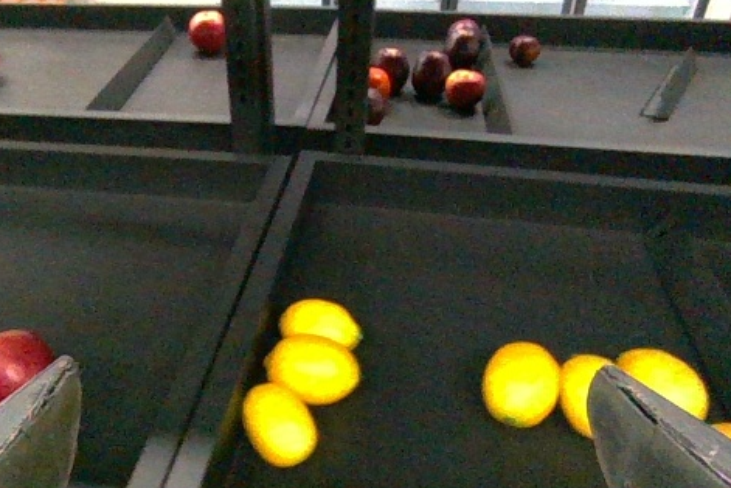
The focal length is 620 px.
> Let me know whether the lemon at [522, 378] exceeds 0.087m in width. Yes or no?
No.
